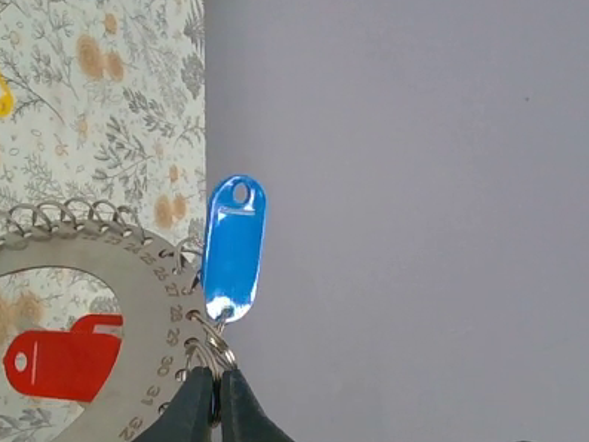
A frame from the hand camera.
If the robot pushed the red-tagged key at 64,361 sideways toward the blue-tagged key at 239,200, would it push to the right or left, as seen by the camera?
=> right
For a person standing where the camera is and facing the same way, which hand, right or left, is nearer to the red-tagged key at 64,361?
=> left
A scan reads the image's pixels row by row starting from the top. Which does it reach first, the blue-tagged key at 239,200 or the red-tagged key at 64,361?
=> the blue-tagged key
